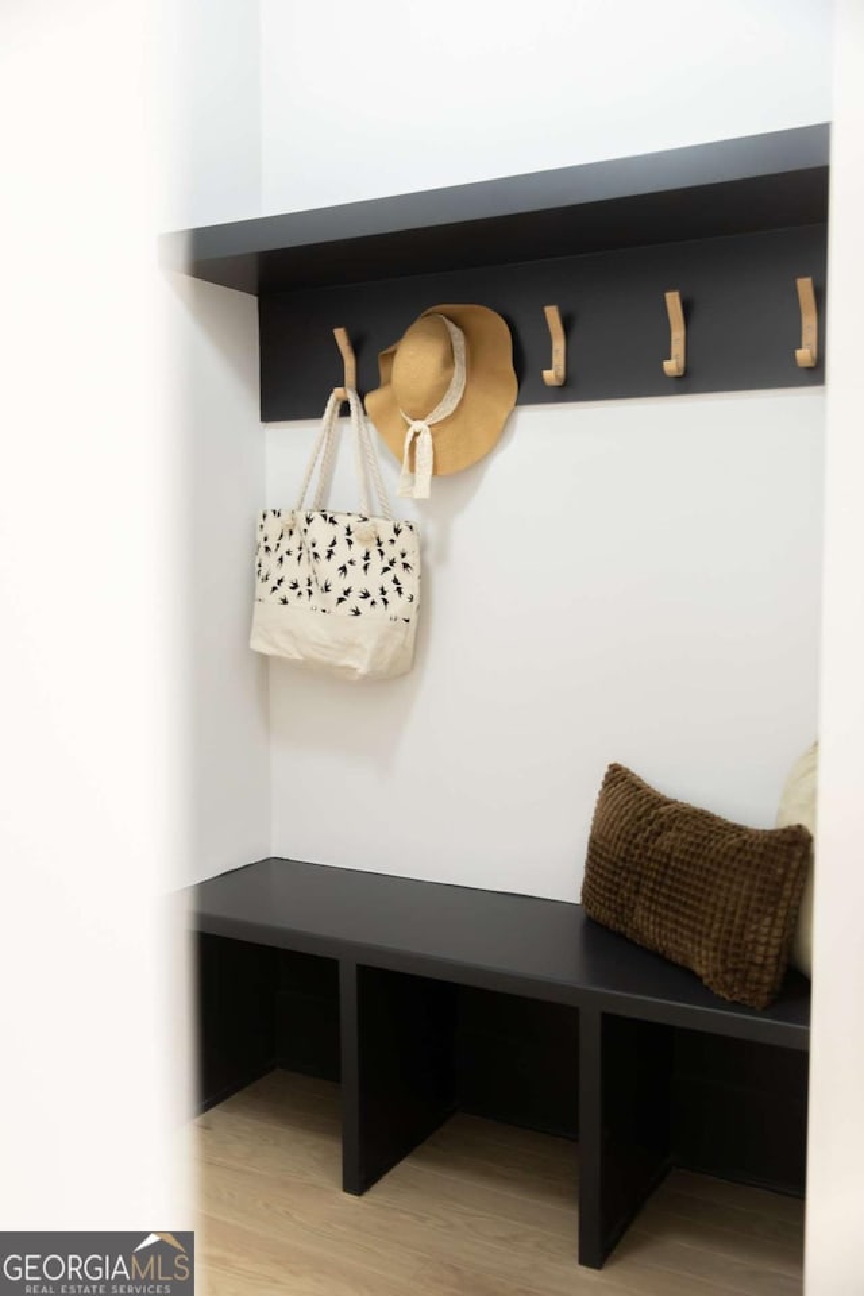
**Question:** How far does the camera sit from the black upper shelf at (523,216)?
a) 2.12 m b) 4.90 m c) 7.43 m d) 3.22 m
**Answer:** d) 3.22 m

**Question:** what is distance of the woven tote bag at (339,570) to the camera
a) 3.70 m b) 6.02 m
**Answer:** a) 3.70 m

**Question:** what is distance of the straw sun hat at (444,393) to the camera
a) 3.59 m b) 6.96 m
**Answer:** a) 3.59 m

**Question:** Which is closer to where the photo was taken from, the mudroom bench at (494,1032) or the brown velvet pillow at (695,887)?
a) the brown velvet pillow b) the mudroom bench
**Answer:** a) the brown velvet pillow

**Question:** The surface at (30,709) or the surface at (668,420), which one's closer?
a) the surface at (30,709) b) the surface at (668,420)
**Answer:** a) the surface at (30,709)

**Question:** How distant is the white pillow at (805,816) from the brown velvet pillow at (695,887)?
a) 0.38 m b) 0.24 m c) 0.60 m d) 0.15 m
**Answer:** b) 0.24 m

